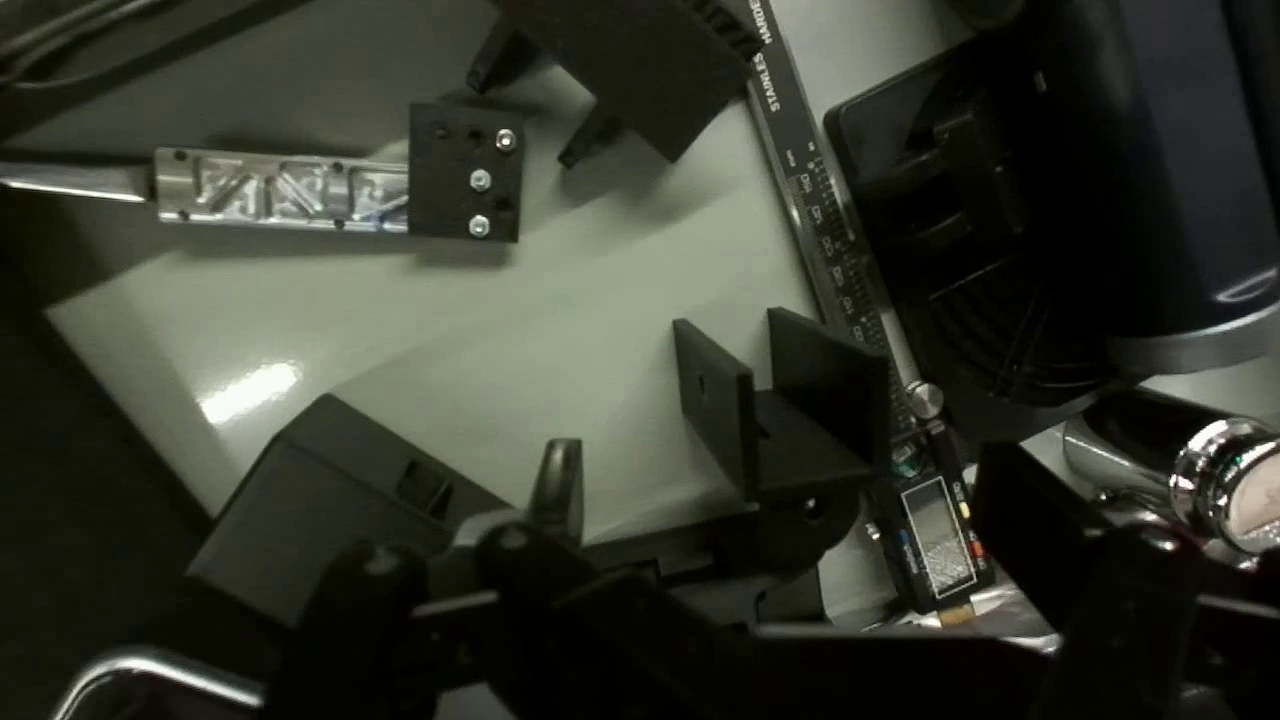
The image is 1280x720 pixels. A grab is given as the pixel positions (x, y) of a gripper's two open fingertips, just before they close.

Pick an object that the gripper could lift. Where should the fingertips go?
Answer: [[354, 118], [355, 270]]

